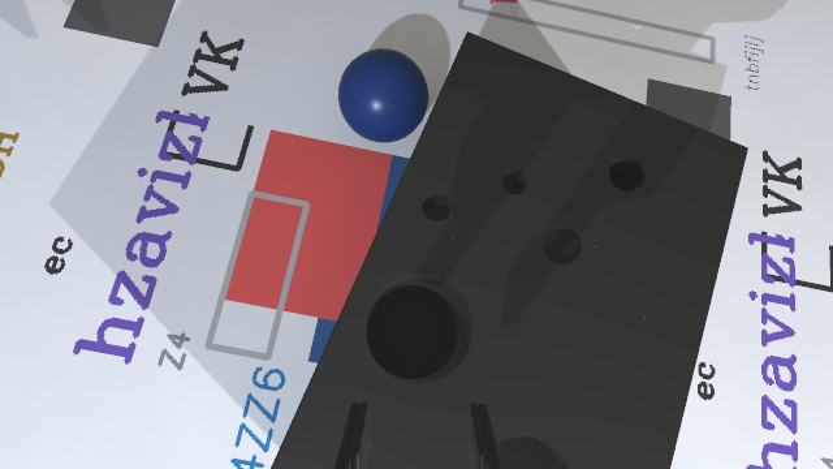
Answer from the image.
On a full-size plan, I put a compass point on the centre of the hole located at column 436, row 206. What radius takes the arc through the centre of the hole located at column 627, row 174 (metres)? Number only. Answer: 0.07
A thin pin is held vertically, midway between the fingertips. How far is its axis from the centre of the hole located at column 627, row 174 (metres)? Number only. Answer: 0.11
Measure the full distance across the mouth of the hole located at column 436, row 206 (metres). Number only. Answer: 0.01
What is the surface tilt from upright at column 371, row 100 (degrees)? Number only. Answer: 52
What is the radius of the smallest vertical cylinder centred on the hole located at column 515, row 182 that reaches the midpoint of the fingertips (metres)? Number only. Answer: 0.08
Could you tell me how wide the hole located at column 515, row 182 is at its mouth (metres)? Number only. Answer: 0.01
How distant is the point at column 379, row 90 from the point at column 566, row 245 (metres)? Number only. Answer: 0.09
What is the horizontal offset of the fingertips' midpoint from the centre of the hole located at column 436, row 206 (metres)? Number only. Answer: 0.07
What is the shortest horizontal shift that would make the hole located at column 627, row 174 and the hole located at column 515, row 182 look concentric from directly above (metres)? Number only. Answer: 0.04
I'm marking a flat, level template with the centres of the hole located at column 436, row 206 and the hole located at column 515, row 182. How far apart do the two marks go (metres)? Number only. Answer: 0.03
